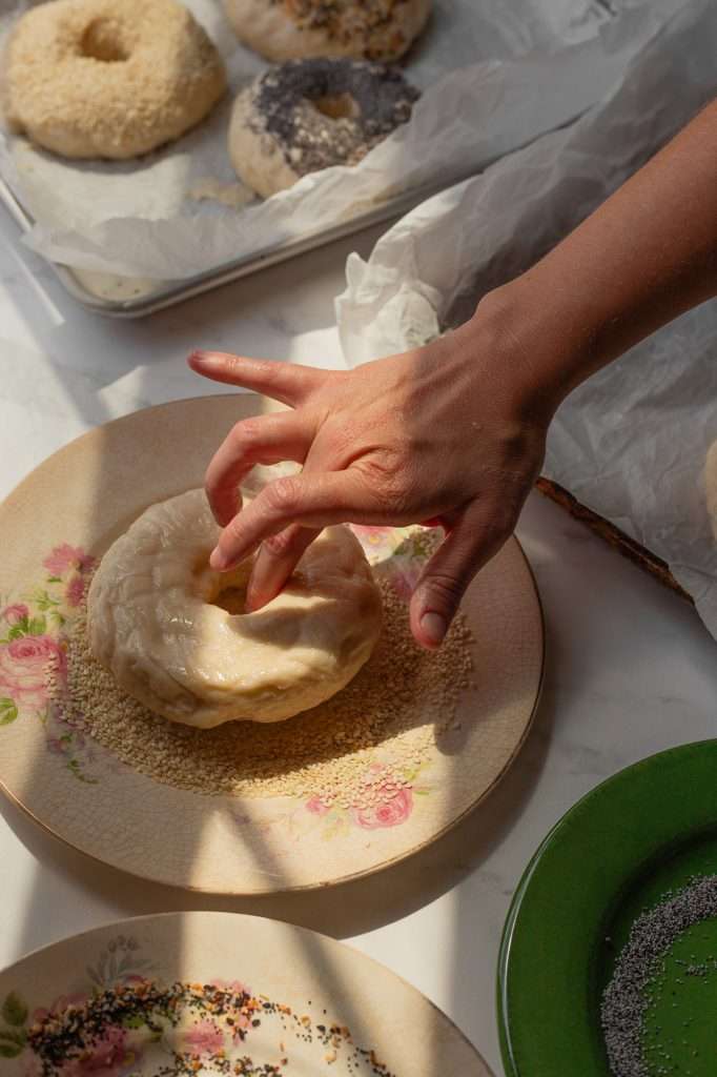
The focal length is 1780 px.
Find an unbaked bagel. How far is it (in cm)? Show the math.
Location: (223, 641)
Edge pixels: (87, 604), (375, 638)
Span in pixels = sqrt((375 - 87)^2 + (638 - 604)^2) = 290 px
True span: about 10.3 cm
Distance from the camera = focal length * true span / span in pixels = 1780 * 10.3 / 290 = 63.2 cm
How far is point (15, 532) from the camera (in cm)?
66.3
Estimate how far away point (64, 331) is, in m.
0.770
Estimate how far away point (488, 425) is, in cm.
59.5
